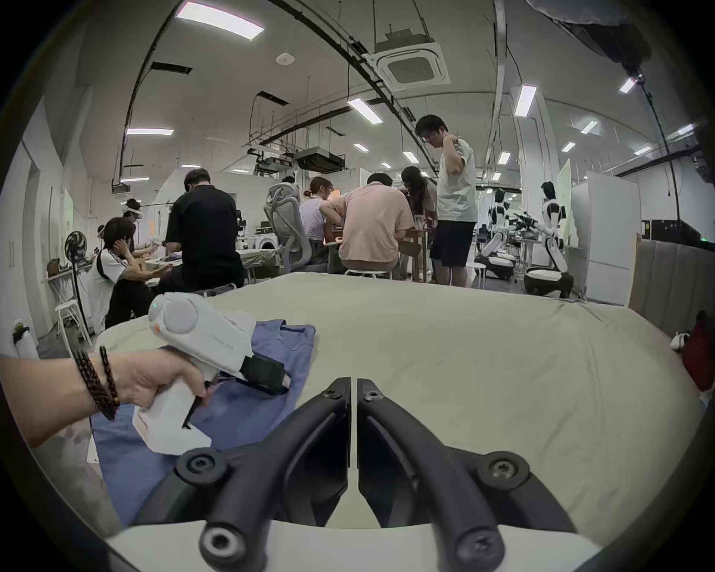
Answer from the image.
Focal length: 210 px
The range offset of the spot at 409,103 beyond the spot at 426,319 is 4127 mm.
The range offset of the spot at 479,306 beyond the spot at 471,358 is 290 mm.
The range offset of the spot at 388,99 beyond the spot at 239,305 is 2546 mm.
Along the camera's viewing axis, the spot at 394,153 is 6648 mm out.
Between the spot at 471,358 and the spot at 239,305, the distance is 741 mm.
